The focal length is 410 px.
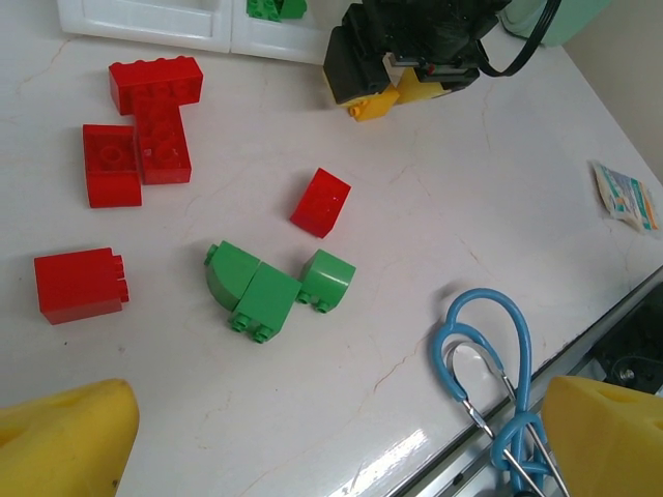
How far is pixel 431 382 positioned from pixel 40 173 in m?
0.321

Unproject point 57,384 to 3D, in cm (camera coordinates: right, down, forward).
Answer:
(-15.6, 7.8, 22.9)

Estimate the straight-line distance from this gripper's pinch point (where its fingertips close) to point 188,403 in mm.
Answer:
193

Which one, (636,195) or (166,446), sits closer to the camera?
(166,446)

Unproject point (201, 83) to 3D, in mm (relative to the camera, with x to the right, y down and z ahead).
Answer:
(-103, -130, 321)

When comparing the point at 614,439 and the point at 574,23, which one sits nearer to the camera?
the point at 614,439

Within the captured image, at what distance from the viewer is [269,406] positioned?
27.0cm

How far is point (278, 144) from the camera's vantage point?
354 millimetres

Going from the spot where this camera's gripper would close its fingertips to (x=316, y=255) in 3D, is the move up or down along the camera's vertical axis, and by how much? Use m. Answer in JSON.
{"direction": "up", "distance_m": 0.030}

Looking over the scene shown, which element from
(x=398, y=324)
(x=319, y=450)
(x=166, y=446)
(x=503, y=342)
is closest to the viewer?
(x=166, y=446)

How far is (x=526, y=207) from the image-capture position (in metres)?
0.459

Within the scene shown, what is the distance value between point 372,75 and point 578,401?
28.2cm

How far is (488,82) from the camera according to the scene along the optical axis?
0.527m

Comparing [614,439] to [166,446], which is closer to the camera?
[614,439]

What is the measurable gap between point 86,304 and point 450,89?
1.065 ft

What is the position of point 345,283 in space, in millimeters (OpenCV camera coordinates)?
(10, 25, 294)

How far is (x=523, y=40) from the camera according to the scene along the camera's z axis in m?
0.607

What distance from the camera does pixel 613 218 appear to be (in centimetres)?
52.4

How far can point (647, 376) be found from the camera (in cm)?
41.5

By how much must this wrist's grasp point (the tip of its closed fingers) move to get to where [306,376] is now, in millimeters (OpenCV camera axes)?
(-20, 56, 194)

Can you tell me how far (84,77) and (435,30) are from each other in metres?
0.263

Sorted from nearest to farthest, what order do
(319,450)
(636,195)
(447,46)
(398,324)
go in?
1. (319,450)
2. (447,46)
3. (398,324)
4. (636,195)

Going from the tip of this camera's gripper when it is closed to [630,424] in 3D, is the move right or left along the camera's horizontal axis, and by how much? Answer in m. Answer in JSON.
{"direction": "right", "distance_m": 0.049}

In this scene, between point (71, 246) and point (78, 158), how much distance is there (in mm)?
66

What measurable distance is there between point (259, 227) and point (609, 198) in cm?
47.1

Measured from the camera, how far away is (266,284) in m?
0.268

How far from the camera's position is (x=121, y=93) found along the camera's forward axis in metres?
0.289
